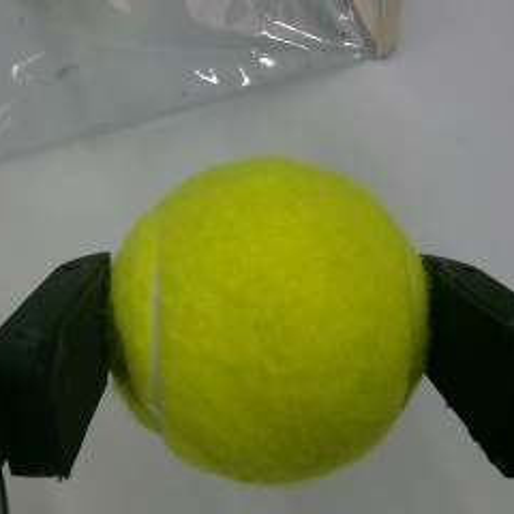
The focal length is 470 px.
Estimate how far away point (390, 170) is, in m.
0.223
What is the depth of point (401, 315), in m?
0.078
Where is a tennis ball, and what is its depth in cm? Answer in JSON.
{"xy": [270, 283], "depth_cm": 7.1}
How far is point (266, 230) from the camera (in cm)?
7.4
